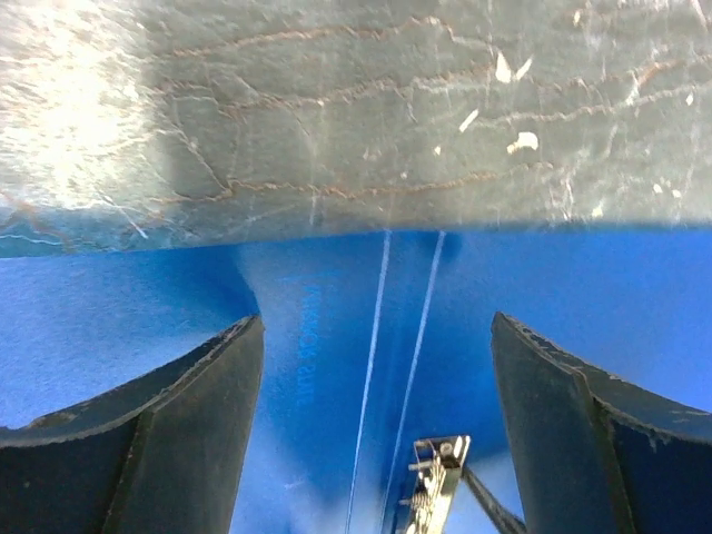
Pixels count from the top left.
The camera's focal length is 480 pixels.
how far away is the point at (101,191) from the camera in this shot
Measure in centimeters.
The camera is 13.5cm from the point at (101,191).

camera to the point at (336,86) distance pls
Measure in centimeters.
Looks like 13.5cm.

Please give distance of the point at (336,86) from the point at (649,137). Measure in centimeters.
I get 11.4cm.

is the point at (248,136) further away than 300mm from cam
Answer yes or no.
no

